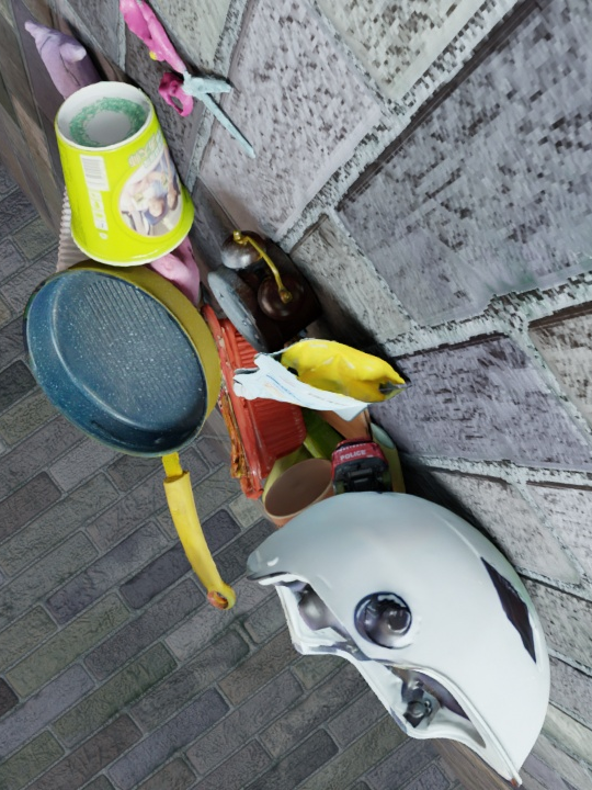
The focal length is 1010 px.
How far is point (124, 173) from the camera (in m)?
0.786
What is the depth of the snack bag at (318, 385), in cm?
75.6
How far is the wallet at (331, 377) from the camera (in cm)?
90.2
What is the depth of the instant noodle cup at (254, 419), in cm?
99.9
